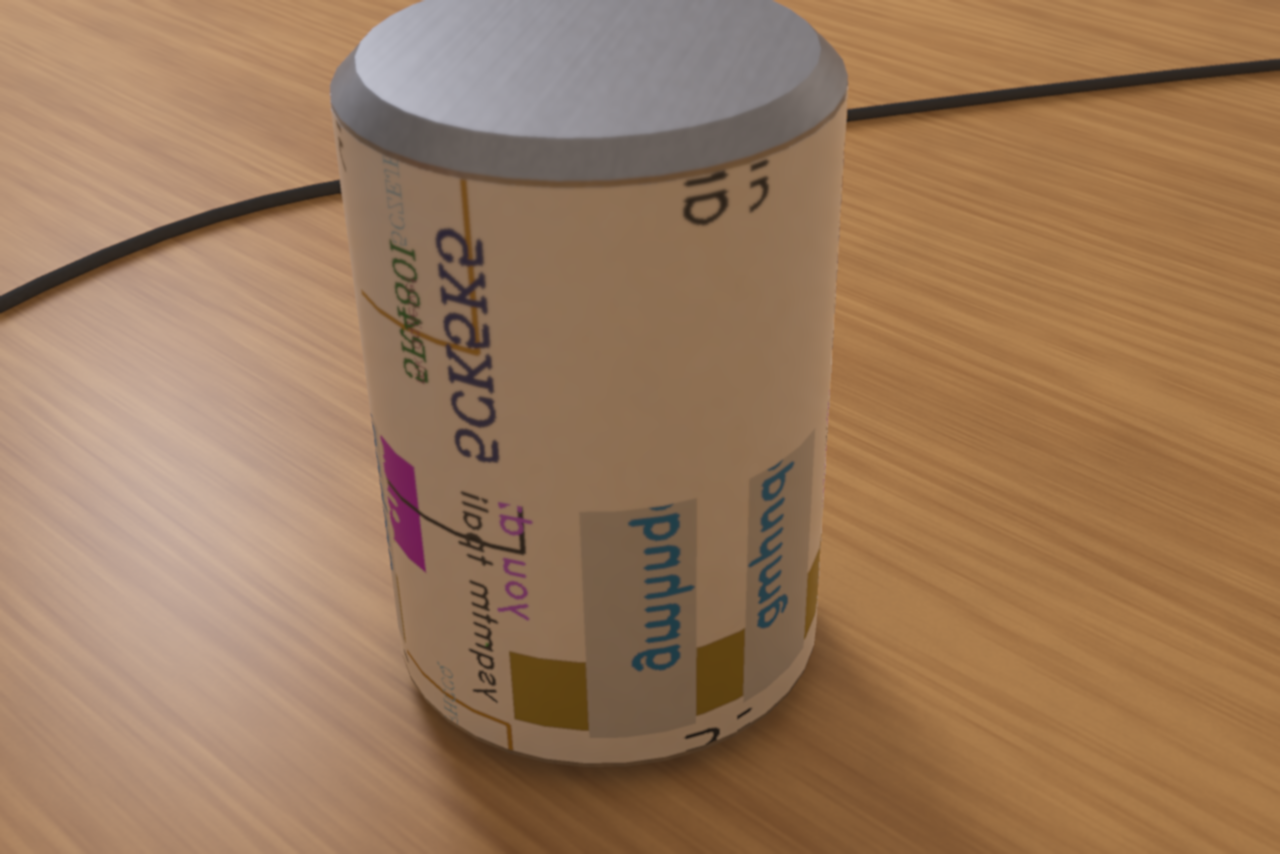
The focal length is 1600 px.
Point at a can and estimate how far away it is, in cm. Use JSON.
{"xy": [597, 357], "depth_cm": 21.3}
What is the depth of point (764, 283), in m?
0.217
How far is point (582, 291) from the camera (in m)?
0.208
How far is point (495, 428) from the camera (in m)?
0.223
